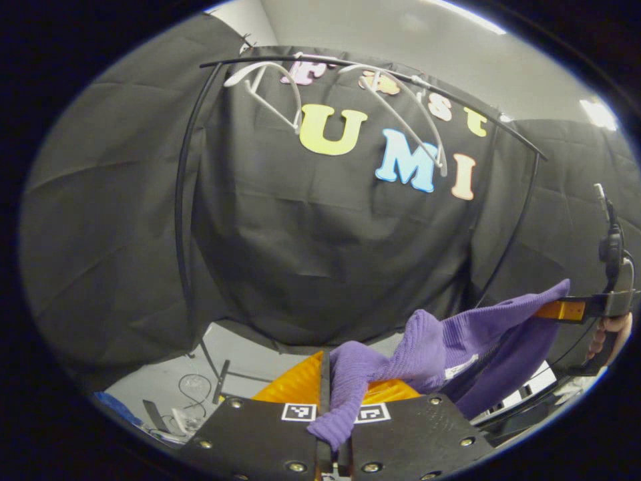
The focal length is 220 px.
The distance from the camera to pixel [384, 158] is 102.9cm.
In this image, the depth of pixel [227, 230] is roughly 109.0cm.
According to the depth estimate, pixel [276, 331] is 116.6cm from the camera.
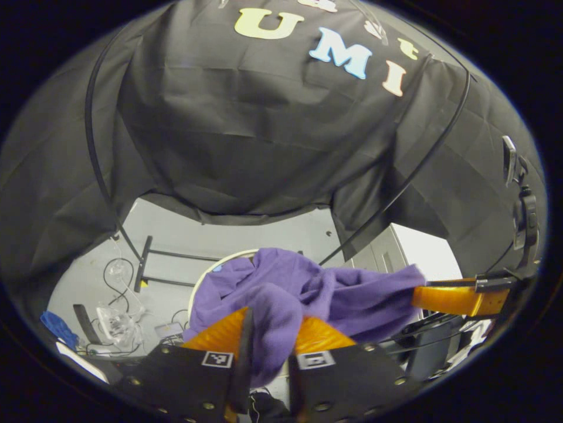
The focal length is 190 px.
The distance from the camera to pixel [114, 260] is 60.3cm.
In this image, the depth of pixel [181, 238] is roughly 85.5cm.
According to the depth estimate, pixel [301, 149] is 94.3cm from the camera.
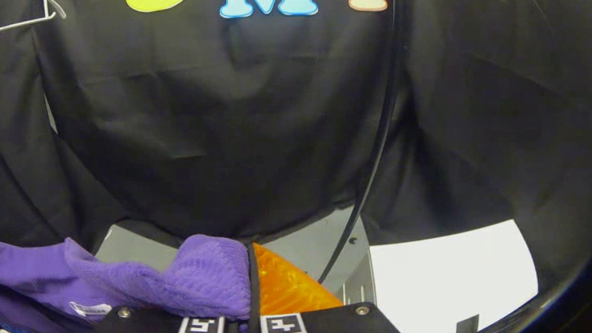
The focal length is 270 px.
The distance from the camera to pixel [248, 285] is 10.8cm.
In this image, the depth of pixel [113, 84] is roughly 81.7cm.
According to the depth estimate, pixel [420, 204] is 103.9cm from the camera.
